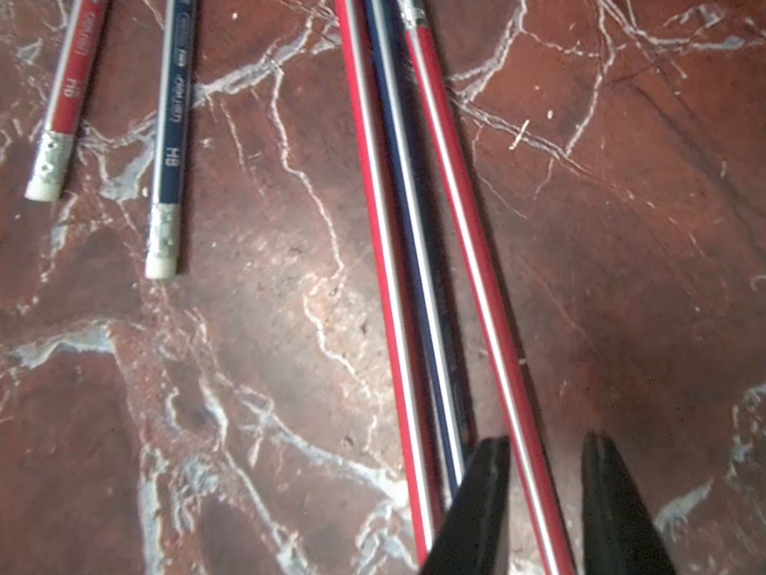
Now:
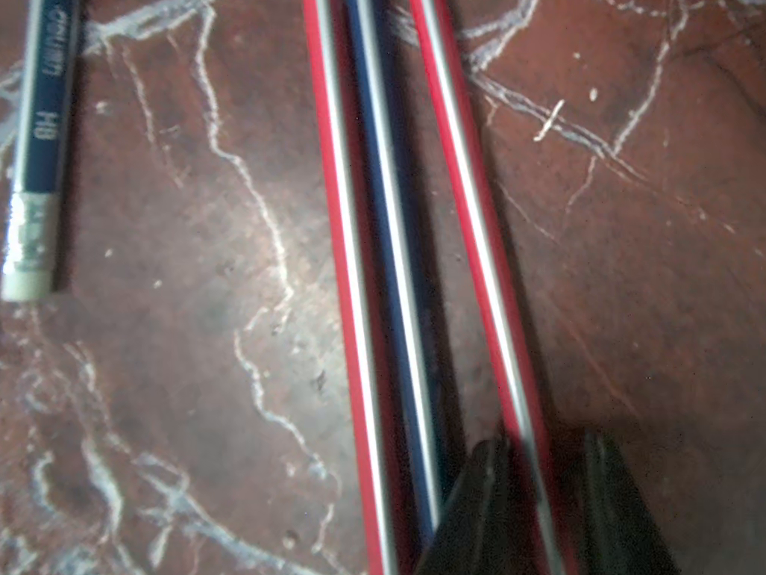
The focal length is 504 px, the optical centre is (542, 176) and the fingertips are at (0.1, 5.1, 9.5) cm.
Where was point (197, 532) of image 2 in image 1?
[280, 440]
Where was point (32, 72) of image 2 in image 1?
[163, 120]
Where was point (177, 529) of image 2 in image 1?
[266, 439]
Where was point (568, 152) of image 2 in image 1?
[534, 156]
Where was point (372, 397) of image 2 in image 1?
[402, 338]
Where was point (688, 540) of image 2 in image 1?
[632, 431]
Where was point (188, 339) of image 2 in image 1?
[271, 302]
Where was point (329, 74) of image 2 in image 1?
[365, 111]
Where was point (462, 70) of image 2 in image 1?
[454, 103]
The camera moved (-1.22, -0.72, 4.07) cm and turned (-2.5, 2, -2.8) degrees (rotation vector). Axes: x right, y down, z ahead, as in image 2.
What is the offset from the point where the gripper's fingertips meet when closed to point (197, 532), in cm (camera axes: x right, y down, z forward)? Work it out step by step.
Match in image 1: (280, 440)
Lens distortion: small
Corrected for the turn = (280, 440) rotated by (2.5, -2, 2.8) degrees = (251, 404)
Disparity in y = 404 − 532 = -128 px
Pixels from centre = 404 − 176 = 228 px
Depth = (focal length × move down − pixels from centre × move ahead) ÷ disparity = (504 × (-0.72) − 228 × 4.07) ÷ (-128) = (-362.88 − 927.96) ÷ (-128) = -1290.84 ÷ (-128) = 10.1 cm
Right of the camera ≈ -6.9 cm
Down from the camera ≈ 6.7 cm
Offset = (right, down, depth) − fingertips = (-6.9, 6.7, 10.1) − (0.1, 5.1, 9.5) = (-7.0, 1.6, 0.6) cm
Would closing now pinch that exact spot? no
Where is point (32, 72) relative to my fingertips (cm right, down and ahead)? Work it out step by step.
Match in image 1: (163, 120)
Lens distortion: small
Corrected for the turn = (163, 120) rotated by (2.5, -2, 2.8) degrees = (136, 76)
Disparity in x = 136 − 32 = 104 px
Pixels from centre = 136 − 542 = -406 px
Depth = (focal length × move right − pixels from centre × move ahead) ÷ disparity = (504 × (-1.22) − (-406) × 4.07) ÷ 104 = (-614.88 − (-1652.42)) ÷ 104 = 1037.54 ÷ 104 = 10.0 cm
Right of the camera ≈ -10.2 cm
Down from the camera ≈ -1.9 cm
Offset = (right, down, depth) − fingertips = (-10.2, -1.9, 10.0) − (0.1, 5.1, 9.5) = (-10.3, -7.0, 0.5) cm
Would closing now pinch that exact spot? no
